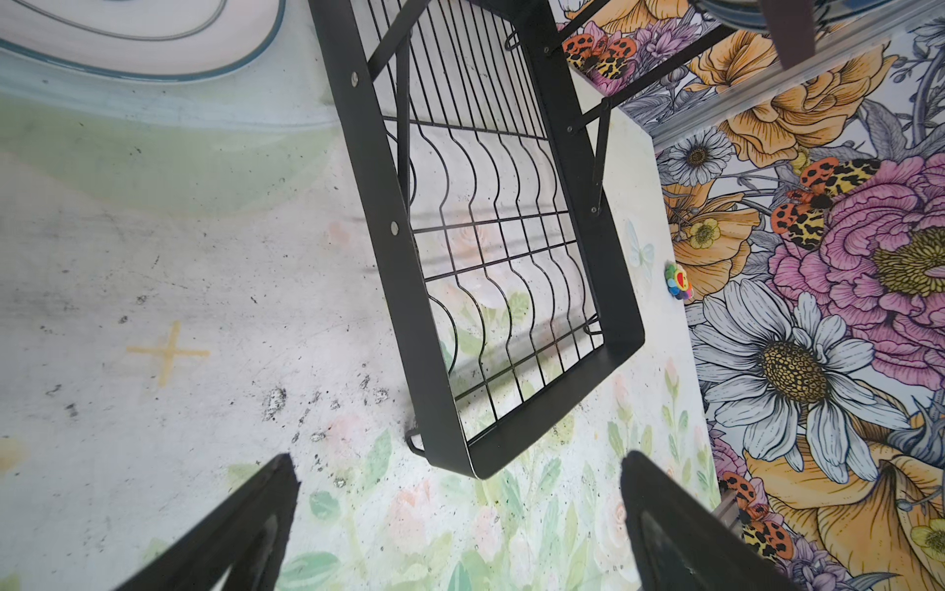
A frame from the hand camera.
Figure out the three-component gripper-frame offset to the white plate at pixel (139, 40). left 18.6 cm, then up 12.1 cm, then forward 17.5 cm
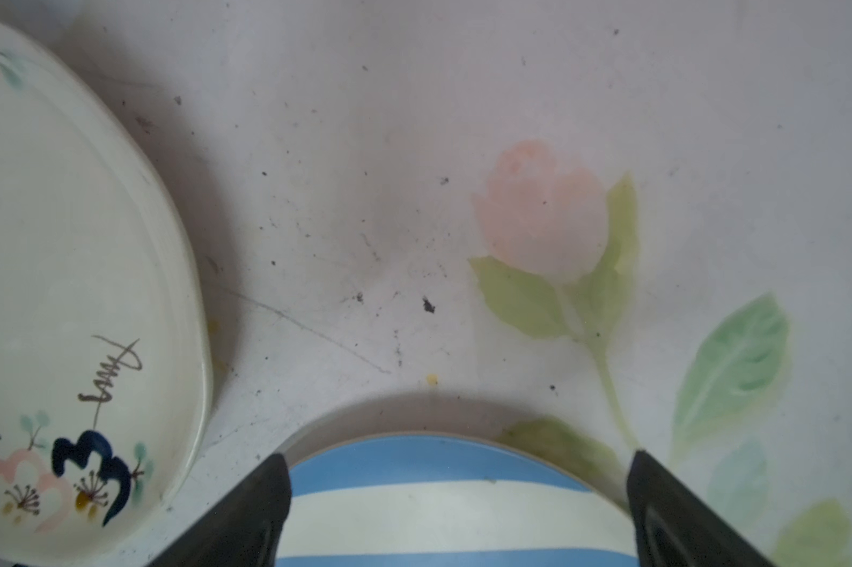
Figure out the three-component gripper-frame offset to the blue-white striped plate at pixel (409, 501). left 1.8 cm, then down 5.6 cm, then forward 2.9 cm
